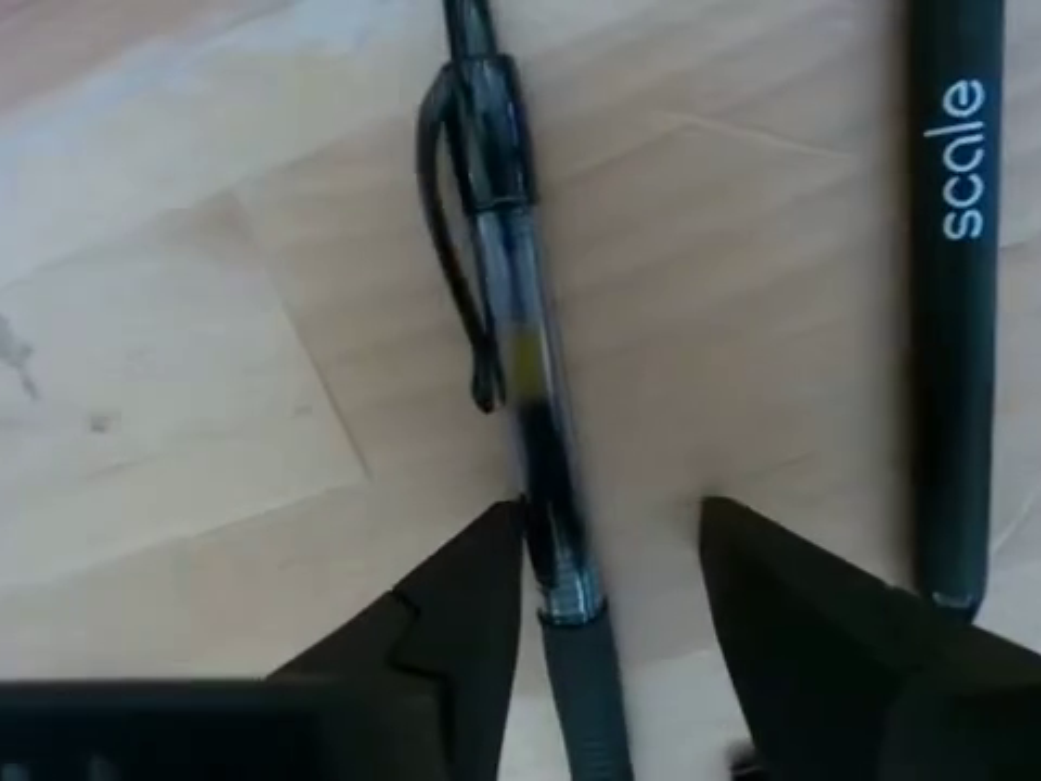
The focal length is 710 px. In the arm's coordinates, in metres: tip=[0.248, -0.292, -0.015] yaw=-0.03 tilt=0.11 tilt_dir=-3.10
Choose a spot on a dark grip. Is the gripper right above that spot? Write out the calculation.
Dark grip: pixel (588, 690)
Where the gripper would land: (608, 520)
Offset right in the picture ≈ -0.003 m
Offset up in the picture ≈ -0.015 m
Picture right, in the arm's axes = (cos(yaw), sin(yaw)) = (cos(-0.03), sin(-0.03)) = (1.000, -0.030)
Picture up, in the arm's axes = (-sin(yaw), cos(yaw)) = (0.030, 1.000)
Move = offset right * picture right + offset up * picture up = -0.003 * (1.000, -0.030) + (-0.015) * (0.030, 1.000) = (-0.003, -0.015) m
Target = tip + move = (0.248, -0.292) + (-0.003, -0.015) = (0.245, -0.307) m
Distance to move = sqrt((-0.003)^2 + (-0.015)^2) = 0.015 m
Lined up (within 0.02 m)? 0.015 < 0.02, so yes
